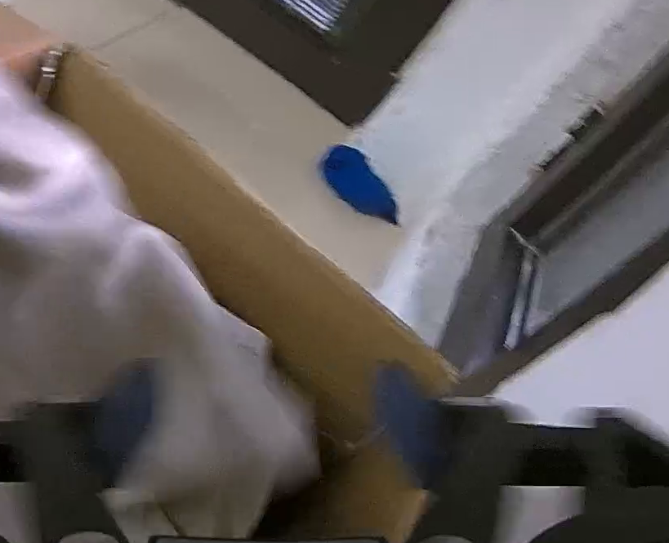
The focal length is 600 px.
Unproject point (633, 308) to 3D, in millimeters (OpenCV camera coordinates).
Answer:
(151, 20, 283)

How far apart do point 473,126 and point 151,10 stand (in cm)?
52.5

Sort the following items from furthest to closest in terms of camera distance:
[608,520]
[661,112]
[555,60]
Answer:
1. [555,60]
2. [661,112]
3. [608,520]

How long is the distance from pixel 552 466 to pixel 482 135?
0.73m

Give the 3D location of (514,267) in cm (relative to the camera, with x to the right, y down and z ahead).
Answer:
(19.7, -0.3, 65.3)

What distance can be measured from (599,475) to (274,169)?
0.76 meters

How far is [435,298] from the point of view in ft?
2.21

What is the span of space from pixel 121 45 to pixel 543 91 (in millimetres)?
568

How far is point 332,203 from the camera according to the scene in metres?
0.83

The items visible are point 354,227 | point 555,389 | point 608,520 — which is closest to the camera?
point 608,520

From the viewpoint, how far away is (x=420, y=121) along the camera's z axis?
842 millimetres

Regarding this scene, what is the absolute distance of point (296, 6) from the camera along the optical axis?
3.008 feet

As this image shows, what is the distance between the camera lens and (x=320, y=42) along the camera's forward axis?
35.86 inches

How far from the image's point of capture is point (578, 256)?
61.7cm

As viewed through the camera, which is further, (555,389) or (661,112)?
(661,112)

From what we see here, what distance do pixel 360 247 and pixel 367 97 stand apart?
0.871 ft

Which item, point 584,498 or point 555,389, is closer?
point 584,498

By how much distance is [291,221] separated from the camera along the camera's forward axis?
0.77 metres

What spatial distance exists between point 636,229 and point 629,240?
13mm

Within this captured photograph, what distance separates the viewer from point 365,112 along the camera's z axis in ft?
3.10

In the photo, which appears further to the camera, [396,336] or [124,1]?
[124,1]

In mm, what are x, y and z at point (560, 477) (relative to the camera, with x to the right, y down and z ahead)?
(33, 30, 81)

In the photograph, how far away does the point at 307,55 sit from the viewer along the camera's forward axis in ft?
3.02
